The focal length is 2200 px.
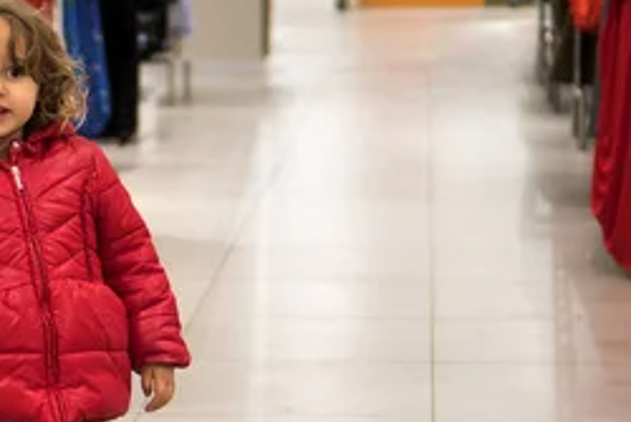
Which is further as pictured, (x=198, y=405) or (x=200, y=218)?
(x=200, y=218)

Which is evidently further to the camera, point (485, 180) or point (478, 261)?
point (485, 180)

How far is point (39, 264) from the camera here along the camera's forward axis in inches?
123

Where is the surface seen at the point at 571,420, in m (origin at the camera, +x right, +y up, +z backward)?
(0.59, -0.48, -5.07)

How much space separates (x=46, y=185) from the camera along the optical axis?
3.16 meters

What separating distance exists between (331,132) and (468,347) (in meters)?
5.27

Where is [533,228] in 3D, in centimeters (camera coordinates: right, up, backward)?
(78, -6, -791)

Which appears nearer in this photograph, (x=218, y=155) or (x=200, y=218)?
(x=200, y=218)

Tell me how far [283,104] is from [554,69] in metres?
2.74

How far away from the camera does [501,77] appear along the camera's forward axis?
1416 cm

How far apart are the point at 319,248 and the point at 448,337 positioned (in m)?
1.59

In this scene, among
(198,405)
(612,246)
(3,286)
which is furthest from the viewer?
(612,246)

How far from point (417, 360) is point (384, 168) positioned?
394 cm

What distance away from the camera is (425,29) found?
63.7 ft

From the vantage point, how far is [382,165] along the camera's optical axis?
383 inches

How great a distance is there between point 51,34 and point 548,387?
2489mm

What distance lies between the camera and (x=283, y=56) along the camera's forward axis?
1622 centimetres

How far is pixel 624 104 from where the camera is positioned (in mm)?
6816

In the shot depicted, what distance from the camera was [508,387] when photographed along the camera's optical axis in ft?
17.8

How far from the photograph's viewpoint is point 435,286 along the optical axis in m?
6.80

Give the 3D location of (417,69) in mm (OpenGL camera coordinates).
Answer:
(691, 958, -15012)

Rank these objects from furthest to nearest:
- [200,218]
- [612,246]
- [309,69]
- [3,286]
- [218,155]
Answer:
[309,69] > [218,155] > [200,218] > [612,246] > [3,286]

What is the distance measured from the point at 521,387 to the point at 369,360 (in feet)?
1.65
